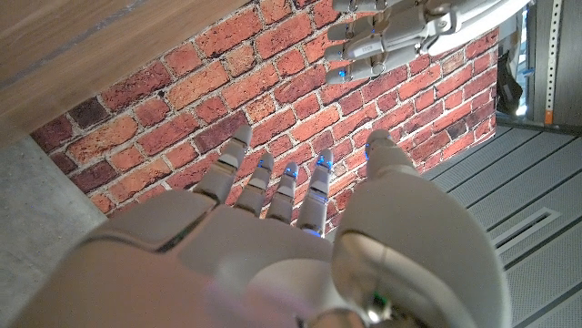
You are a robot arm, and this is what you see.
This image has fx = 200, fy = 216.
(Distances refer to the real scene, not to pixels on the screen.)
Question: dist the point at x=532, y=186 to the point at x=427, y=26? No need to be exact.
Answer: The point at x=532, y=186 and the point at x=427, y=26 sit about 2.03 metres from each other.

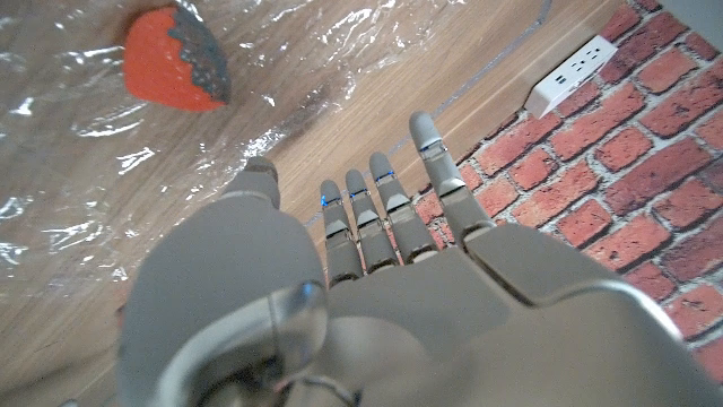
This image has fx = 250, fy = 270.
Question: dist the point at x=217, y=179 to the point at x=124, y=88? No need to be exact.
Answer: The point at x=217, y=179 and the point at x=124, y=88 sit about 0.10 metres from each other.

